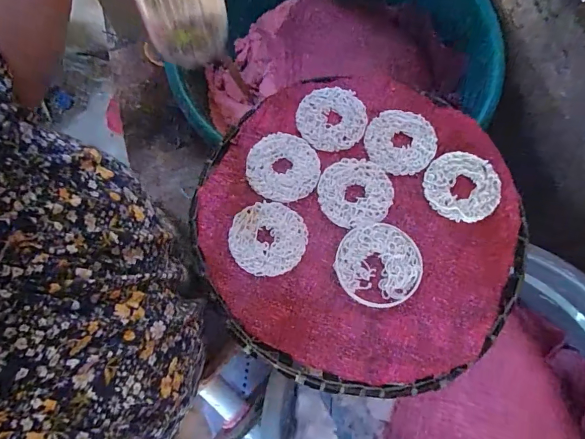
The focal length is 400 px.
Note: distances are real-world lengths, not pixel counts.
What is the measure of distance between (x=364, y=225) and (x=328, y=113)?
14.4cm

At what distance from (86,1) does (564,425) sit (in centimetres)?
162.6

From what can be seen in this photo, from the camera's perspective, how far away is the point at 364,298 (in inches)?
16.14

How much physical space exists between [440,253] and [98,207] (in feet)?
1.097

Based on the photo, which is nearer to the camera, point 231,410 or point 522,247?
point 522,247

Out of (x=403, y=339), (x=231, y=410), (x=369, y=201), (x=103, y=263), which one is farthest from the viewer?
(x=231, y=410)

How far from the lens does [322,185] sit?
0.450 m

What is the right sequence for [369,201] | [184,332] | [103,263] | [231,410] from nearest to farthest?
[103,263] < [184,332] < [369,201] < [231,410]

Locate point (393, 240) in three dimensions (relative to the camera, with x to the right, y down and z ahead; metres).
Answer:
(0.107, 0.023, 0.426)

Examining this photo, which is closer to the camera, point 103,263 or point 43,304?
point 43,304

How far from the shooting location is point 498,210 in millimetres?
443

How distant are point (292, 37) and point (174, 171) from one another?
28.5 centimetres

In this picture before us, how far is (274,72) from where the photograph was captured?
60.9 centimetres

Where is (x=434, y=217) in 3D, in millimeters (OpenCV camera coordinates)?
(157, -2, 446)

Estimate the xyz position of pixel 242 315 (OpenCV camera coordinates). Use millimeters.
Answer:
(-50, 96, 402)

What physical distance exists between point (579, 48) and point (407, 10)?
276 millimetres

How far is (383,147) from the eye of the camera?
46.7 cm

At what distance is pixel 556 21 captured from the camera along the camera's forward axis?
2.088 feet

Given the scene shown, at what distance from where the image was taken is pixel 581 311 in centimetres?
44.9

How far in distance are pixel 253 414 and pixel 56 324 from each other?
319 mm

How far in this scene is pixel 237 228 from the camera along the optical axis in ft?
1.400

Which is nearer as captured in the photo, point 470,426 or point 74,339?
point 74,339

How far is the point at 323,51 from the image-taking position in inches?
24.79
